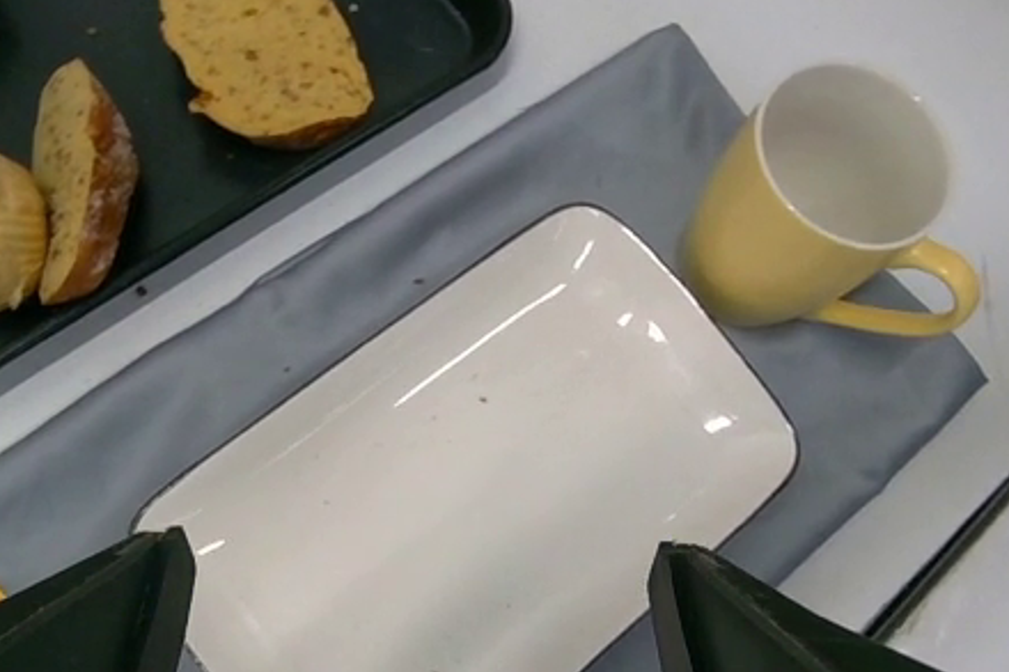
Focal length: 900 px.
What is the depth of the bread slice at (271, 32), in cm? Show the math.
Physical size ≈ 7.5 cm
Endpoints: (183, 66), (337, 7)
Size in pixels = sqrt((337 - 183)^2 + (66 - 7)^2) = 165 px
Depth = focal length * physical size / size in pixels = 900 * 7.5 / 165 = 40.9 cm
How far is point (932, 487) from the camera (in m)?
0.42
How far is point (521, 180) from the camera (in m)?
0.42
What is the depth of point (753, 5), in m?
0.47
